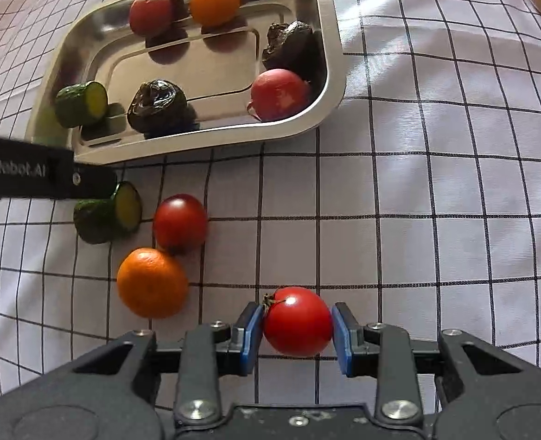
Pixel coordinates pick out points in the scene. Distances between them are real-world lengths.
The distance separating point [35, 160] and point [293, 223] is roughly 0.15 meters.
From where the picture was taken, point [293, 223] is about 0.21 meters away.
Point [195, 304] lies at roughly 0.21 meters from the camera.
